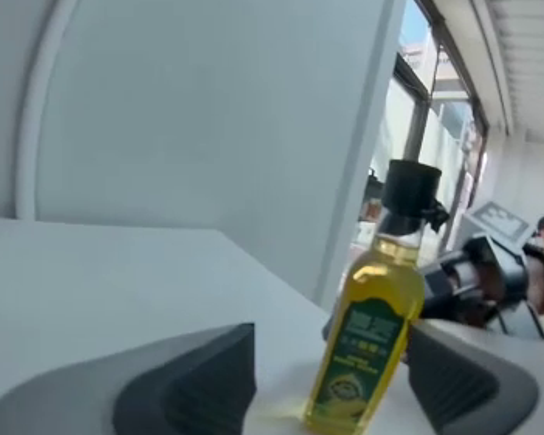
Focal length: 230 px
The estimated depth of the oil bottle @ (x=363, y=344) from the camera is 12.6 cm.
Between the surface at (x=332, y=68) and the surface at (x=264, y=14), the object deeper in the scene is the surface at (x=332, y=68).
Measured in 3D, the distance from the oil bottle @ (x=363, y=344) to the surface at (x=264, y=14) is 70.2 cm.
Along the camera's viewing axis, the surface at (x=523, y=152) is 202.1 cm out.
